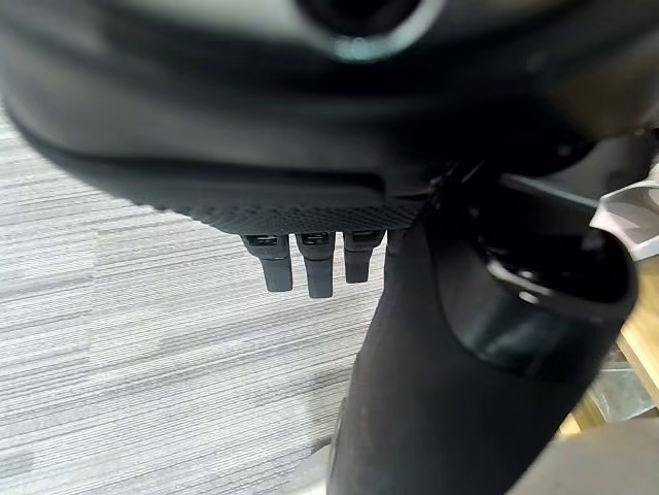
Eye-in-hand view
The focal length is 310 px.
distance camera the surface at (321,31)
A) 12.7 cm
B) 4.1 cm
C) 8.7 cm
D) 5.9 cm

B

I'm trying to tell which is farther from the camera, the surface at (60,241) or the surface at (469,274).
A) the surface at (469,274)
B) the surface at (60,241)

B

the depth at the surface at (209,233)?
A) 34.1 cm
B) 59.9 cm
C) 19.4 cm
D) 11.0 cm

B

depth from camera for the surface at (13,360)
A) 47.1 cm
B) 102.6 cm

A

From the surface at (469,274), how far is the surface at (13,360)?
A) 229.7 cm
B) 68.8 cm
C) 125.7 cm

B

